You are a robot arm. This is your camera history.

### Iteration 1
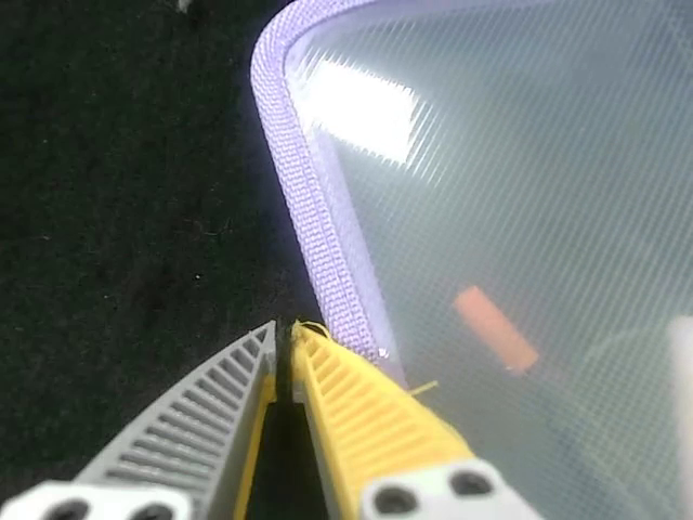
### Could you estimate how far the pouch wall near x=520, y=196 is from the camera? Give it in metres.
Approx. 0.153 metres

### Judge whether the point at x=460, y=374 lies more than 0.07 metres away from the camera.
Yes


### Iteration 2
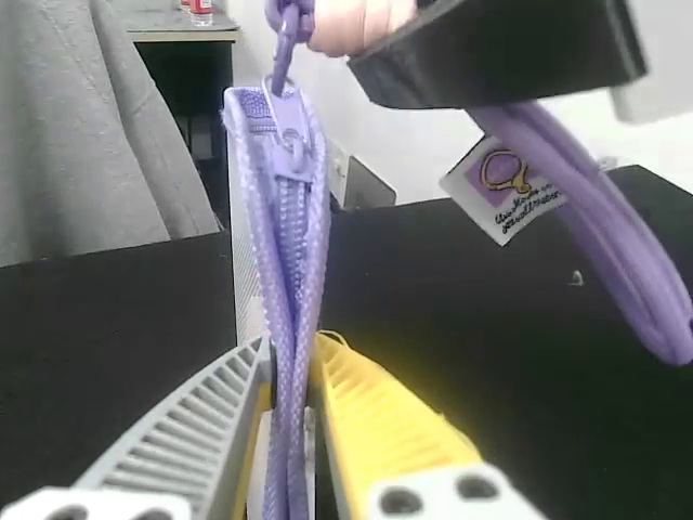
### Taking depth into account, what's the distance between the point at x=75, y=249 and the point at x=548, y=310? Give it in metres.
Approx. 0.484 metres

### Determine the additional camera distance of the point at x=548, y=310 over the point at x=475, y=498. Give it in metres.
Approx. 0.356 metres


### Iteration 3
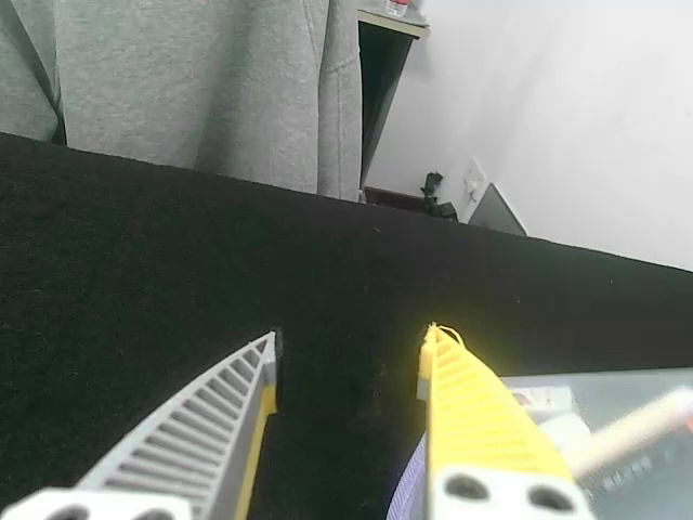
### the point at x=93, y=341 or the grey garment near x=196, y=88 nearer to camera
The point at x=93, y=341

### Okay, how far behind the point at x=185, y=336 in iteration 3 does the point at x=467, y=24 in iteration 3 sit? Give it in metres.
Approx. 1.306 metres

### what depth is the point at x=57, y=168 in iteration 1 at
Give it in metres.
Approx. 0.148 metres

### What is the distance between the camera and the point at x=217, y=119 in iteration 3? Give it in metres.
Approx. 0.512 metres

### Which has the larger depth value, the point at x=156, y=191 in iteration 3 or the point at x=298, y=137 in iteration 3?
The point at x=298, y=137 in iteration 3

